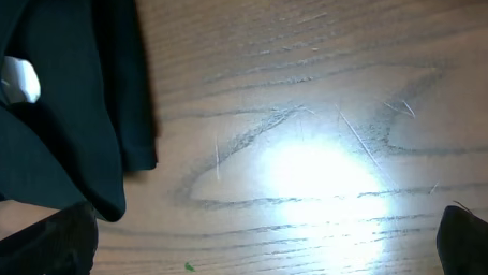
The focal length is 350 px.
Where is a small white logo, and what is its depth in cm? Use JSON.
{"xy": [20, 80], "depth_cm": 19.8}
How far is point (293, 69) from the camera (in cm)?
20.6
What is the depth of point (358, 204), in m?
0.22
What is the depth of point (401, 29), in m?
0.19
